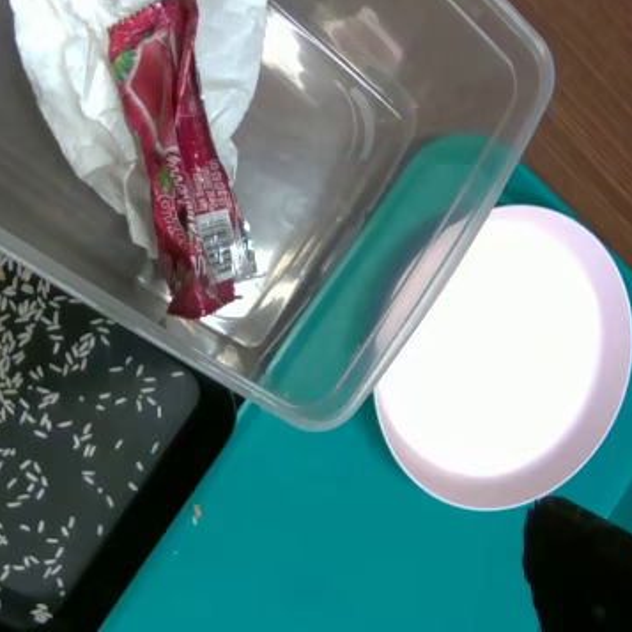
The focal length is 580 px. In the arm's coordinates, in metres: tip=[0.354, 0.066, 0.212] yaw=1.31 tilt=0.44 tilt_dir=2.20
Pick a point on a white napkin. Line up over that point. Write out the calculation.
White napkin: at (64, 22)
Going straight down, the gripper lands at: (132, 332)
Gap right in the picture ~ -0.030 m
Gap up in the picture ~ 0.137 m
Picture right, in the arm's axes = (cos(yaw), sin(yaw)) = (cos(1.31), sin(1.31)) = (0.258, 0.966)
Picture up, in the arm's axes = (-sin(yaw), cos(yaw)) = (-0.966, 0.258)
Move = gap right * picture right + gap up * picture up = -0.030 * (0.258, 0.966) + 0.137 * (-0.966, 0.258) = (-0.140, 0.006) m
Goal = tip + move = (0.354, 0.066) + (-0.140, 0.006) = (0.214, 0.072) m
Distance to move = sqrt((-0.140)**2 + 0.006**2) = 0.140 m
Lined up to begin with (within 0.02 m)? 0.140 >= 0.02, so no
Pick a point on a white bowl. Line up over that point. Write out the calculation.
White bowl: at (501, 386)
Going straight down, the gripper lands at: (132, 332)
Gap right in the picture ~ 0.231 m
Gap up in the picture ~ -0.042 m
Picture right, in the arm's axes = (cos(yaw), sin(yaw)) = (cos(1.31), sin(1.31)) = (0.258, 0.966)
Picture up, in the arm's axes = (-sin(yaw), cos(yaw)) = (-0.966, 0.258)
Move = gap right * picture right + gap up * picture up = 0.231 * (0.258, 0.966) + (-0.042) * (-0.966, 0.258) = (0.100, 0.212) m
Goal = tip + move = (0.354, 0.066) + (0.100, 0.212) = (0.454, 0.278) m
Distance to move = sqrt(0.100**2 + 0.212**2) = 0.234 m
Lined up to begin with (within 0.02 m)? 0.234 >= 0.02, so no
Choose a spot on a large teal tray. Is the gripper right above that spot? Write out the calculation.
Large teal tray: at (324, 549)
Going straight down, the gripper lands at: (132, 332)
Gap right in the picture ~ 0.112 m
Gap up in the picture ~ -0.137 m
Picture right, in the arm's axes = (cos(yaw), sin(yaw)) = (cos(1.31), sin(1.31)) = (0.258, 0.966)
Picture up, in the arm's axes = (-sin(yaw), cos(yaw)) = (-0.966, 0.258)
Move = gap right * picture right + gap up * picture up = 0.112 * (0.258, 0.966) + (-0.137) * (-0.966, 0.258) = (0.161, 0.073) m
Goal = tip + move = (0.354, 0.066) + (0.161, 0.073) = (0.515, 0.139) m
Distance to move = sqrt(0.161**2 + 0.073**2) = 0.177 m
Lined up (within 0.02 m)? 0.177 >= 0.02, so no
